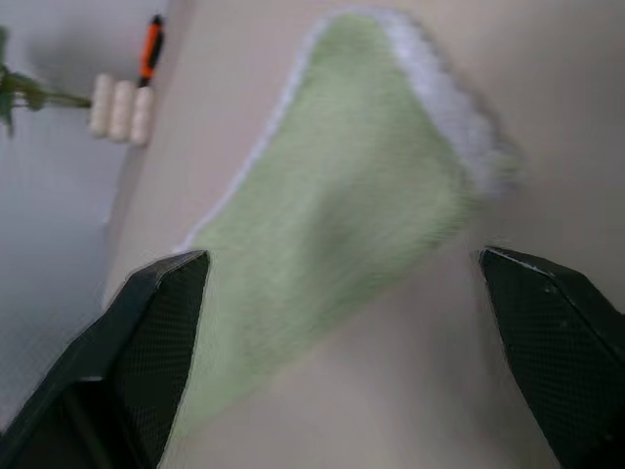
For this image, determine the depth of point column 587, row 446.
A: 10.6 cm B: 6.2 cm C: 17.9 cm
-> B
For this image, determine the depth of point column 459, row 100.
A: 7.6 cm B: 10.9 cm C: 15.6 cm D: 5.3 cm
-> B
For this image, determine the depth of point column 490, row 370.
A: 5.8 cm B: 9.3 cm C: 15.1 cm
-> B
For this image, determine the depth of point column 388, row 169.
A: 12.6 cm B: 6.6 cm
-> A
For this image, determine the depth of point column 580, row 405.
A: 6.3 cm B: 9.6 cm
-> A
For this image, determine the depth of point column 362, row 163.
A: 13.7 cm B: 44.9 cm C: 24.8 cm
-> A
